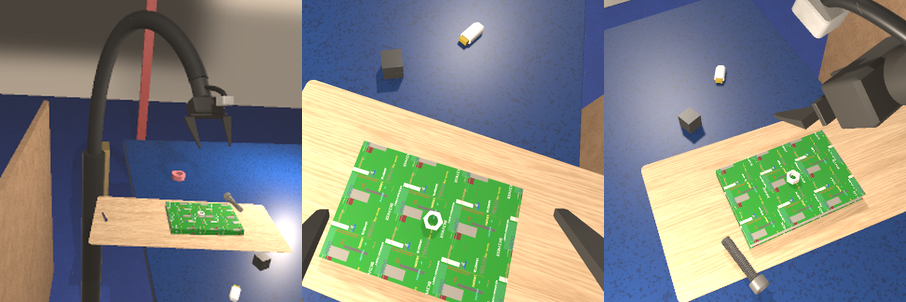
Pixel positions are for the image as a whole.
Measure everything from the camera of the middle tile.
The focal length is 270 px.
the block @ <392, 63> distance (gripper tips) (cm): 28.8
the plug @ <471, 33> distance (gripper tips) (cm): 35.4
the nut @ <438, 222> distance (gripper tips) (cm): 20.3
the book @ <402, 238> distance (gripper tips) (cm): 21.5
